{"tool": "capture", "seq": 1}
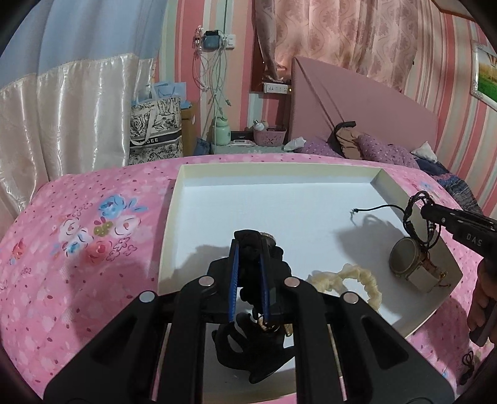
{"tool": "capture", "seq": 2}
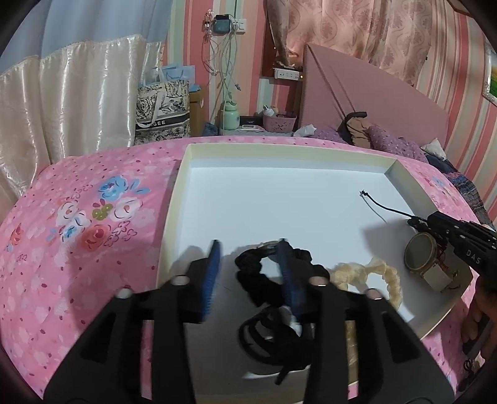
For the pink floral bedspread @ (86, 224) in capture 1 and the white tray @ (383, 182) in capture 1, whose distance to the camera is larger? the white tray
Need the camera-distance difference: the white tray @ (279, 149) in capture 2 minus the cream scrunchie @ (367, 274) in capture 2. 10.6 centimetres
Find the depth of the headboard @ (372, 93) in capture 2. 94.7 centimetres
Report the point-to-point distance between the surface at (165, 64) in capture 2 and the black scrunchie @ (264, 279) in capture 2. 115.8 centimetres
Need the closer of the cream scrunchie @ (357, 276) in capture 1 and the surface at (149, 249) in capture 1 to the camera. the cream scrunchie @ (357, 276) in capture 1
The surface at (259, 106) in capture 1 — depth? 107.5 centimetres
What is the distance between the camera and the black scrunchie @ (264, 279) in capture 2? 11.8 centimetres
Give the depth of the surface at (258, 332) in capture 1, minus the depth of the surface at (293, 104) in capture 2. -97.4 centimetres
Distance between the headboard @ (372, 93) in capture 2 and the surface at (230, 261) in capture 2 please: 138.8 centimetres
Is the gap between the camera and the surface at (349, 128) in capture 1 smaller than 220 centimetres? yes
